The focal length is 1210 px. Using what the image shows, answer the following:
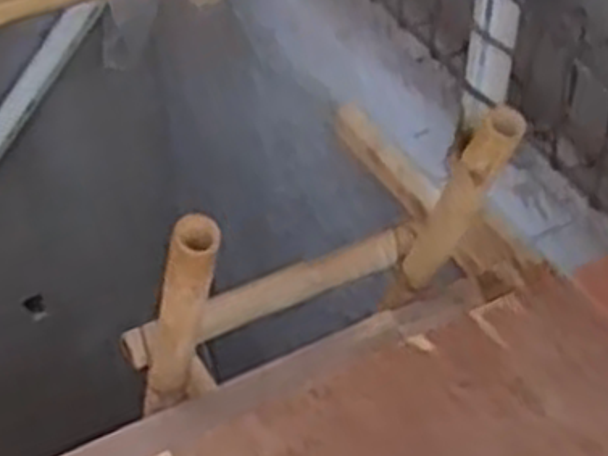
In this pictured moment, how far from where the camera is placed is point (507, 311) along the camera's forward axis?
1760mm

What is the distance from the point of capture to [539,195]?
7.669ft

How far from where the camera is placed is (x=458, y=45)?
91.86 inches

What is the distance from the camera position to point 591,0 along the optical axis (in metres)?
2.102

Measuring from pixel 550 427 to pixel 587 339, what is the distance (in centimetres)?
19.0

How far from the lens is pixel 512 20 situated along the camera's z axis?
2.100m

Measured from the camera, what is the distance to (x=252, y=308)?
2.037m

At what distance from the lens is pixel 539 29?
202.5 cm

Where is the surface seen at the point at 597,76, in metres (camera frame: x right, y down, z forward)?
(0.487, -0.253, 1.990)

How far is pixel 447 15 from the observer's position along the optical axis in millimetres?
2322

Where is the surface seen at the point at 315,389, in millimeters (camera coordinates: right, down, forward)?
(16, 226, 1694)

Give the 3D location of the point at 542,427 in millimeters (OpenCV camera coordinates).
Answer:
(325, 272, 1615)

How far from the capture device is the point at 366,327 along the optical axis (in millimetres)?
2093
